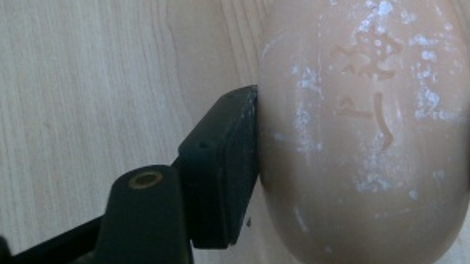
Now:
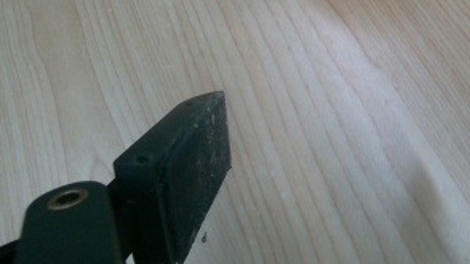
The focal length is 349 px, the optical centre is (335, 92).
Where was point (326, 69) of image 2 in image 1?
out of view
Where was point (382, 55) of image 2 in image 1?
out of view
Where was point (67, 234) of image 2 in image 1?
on the gripper
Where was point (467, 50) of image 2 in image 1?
out of view
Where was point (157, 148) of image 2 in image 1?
on the gripper
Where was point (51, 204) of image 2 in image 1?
on the gripper
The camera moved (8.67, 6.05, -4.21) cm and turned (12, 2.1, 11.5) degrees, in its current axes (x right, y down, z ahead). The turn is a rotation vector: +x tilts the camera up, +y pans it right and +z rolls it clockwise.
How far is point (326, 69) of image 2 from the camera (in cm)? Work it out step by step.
In image 1: out of view, so can't triangulate
Estimated depth ≈ 16.3 cm
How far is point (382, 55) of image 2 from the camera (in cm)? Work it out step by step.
In image 1: out of view, so can't triangulate
Estimated depth ≈ 16.6 cm
